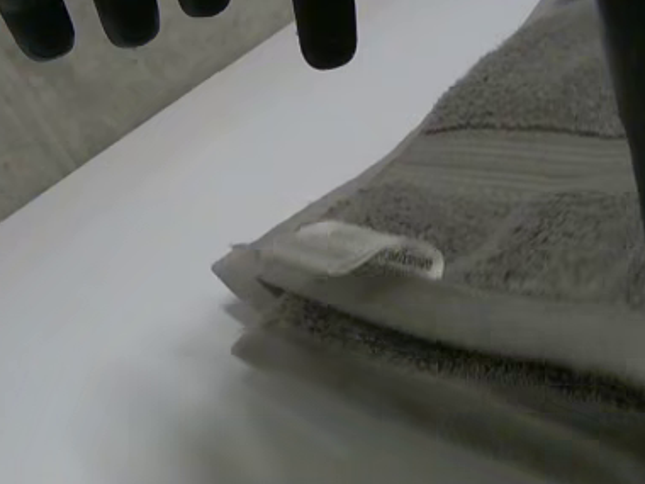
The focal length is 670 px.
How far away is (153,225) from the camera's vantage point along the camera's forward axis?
456mm

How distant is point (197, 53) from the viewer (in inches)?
27.28

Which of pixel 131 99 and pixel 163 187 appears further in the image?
pixel 131 99

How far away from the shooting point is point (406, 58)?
48.8cm

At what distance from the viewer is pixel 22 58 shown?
589 mm

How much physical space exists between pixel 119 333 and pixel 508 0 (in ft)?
1.203

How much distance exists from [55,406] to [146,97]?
409mm

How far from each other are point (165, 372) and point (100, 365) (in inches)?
2.01

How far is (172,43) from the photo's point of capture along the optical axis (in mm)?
674

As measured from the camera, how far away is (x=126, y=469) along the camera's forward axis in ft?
0.872

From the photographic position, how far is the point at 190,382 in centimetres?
29.2

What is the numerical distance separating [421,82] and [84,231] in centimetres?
27.2

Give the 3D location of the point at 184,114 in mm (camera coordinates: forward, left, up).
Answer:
(625, 130, 120)

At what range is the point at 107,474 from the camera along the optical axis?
26.9 cm

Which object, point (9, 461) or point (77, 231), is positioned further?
point (77, 231)

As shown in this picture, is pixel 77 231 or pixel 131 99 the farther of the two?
pixel 131 99

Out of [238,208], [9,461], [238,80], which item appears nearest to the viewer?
[9,461]

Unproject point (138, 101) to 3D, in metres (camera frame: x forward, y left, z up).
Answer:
(0.662, 0.183, 0.141)

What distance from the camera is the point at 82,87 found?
626mm

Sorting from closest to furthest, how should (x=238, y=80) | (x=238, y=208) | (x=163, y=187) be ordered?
(x=238, y=208)
(x=163, y=187)
(x=238, y=80)

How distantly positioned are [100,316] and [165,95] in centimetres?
35.3

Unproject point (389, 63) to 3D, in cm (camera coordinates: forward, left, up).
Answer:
(49.4, -5.0, 13.3)

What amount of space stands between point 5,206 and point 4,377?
0.274 m
